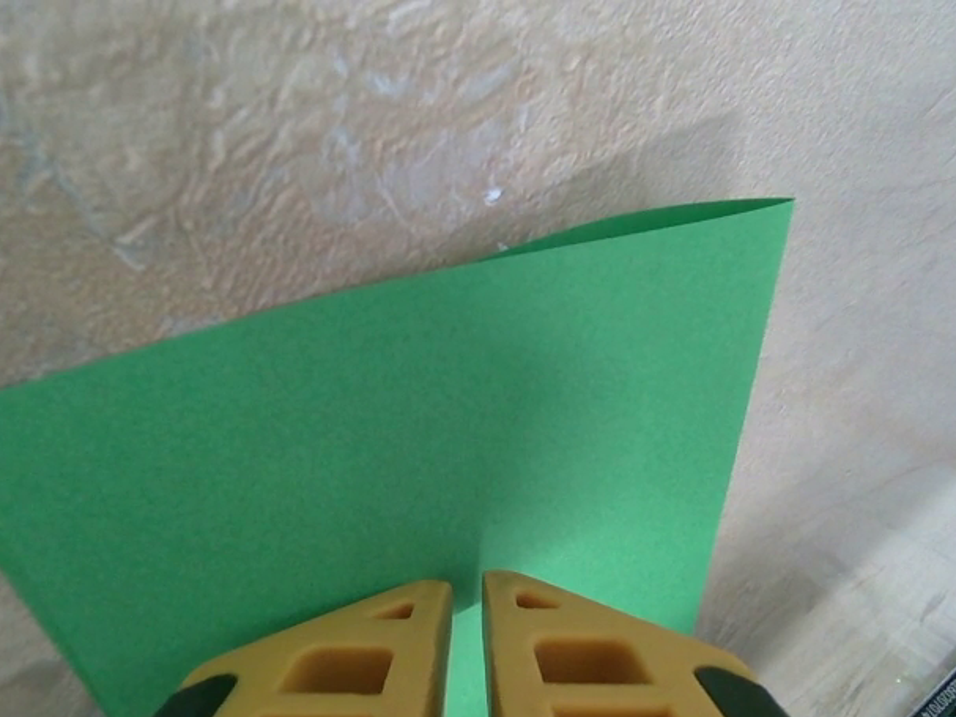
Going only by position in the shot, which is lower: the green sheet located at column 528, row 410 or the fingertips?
the fingertips
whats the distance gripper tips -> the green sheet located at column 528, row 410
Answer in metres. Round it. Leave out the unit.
0.03
